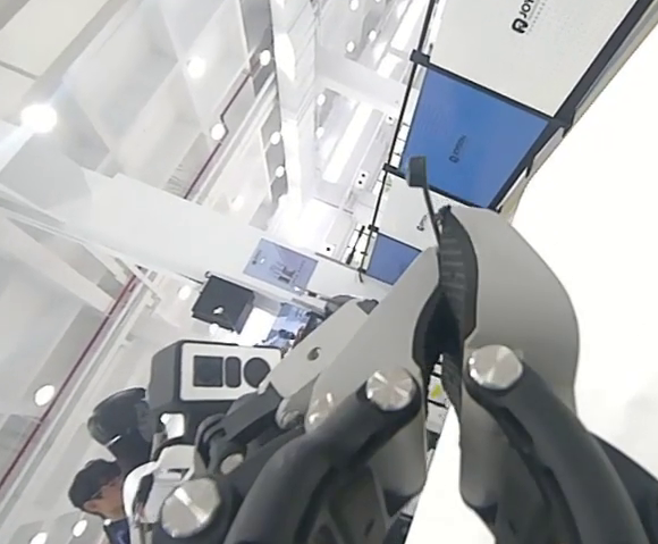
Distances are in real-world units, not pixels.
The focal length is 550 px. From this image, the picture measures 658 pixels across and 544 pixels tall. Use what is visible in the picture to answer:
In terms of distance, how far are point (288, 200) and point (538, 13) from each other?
445.2 centimetres

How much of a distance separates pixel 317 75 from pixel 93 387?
4244mm

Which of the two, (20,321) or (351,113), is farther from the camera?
(351,113)

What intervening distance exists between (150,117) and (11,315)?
7.212 feet

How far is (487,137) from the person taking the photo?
127.70 inches

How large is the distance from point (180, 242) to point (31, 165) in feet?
3.736

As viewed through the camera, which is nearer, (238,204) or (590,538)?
(590,538)

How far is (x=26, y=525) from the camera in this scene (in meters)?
6.070

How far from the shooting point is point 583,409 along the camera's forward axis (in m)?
0.275

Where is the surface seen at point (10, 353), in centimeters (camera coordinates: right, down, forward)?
(-276.1, 72.5, 554.4)

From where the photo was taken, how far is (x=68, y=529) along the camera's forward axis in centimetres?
641.9

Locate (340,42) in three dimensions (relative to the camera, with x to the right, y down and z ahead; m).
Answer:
(0.257, -2.776, 6.180)

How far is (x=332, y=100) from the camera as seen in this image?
6377mm

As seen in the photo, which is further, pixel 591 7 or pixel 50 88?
pixel 50 88

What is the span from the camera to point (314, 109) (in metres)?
6.414

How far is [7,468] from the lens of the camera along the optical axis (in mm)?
5962

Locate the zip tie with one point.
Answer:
(418, 175)

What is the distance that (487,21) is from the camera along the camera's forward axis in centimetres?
258.6
